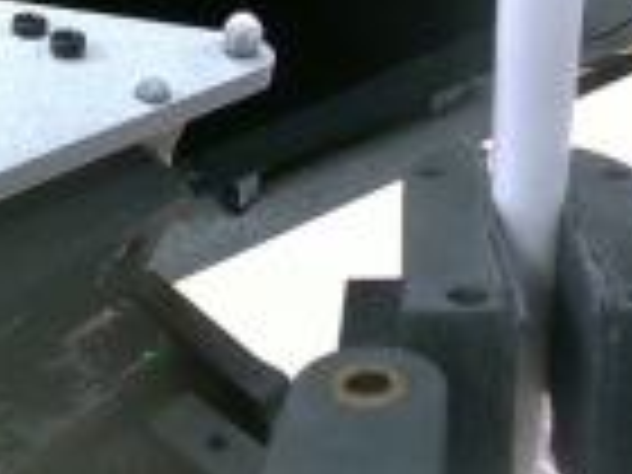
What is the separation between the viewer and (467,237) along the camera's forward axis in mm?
87

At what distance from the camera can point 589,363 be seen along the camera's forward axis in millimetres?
79

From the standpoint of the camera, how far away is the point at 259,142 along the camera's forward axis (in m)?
1.623

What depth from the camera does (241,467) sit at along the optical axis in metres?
0.159

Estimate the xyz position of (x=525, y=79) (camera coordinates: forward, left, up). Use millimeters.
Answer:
(81, -18, 13)

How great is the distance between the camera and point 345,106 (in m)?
1.626

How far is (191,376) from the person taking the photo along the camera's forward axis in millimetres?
170

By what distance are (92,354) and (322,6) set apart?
138.5cm

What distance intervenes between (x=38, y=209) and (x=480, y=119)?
1.661 m

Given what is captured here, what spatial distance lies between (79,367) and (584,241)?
0.099 metres

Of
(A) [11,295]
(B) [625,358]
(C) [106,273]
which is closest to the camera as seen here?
(B) [625,358]

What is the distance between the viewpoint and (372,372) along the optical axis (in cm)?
7.3

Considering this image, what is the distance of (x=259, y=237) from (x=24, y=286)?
4.956 feet

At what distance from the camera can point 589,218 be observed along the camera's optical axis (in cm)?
8.7

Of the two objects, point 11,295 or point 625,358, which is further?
point 11,295

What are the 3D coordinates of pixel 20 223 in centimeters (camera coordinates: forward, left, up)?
(12.8, 3.6, 0.2)

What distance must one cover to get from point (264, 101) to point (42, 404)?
1427 millimetres

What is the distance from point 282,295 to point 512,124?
396mm

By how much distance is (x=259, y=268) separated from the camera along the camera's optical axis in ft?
1.624

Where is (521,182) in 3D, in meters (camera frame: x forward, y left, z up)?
(0.086, -0.018, 0.005)

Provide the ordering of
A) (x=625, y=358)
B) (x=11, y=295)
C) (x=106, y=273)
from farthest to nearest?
(x=106, y=273) → (x=11, y=295) → (x=625, y=358)

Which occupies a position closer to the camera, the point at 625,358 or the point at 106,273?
the point at 625,358
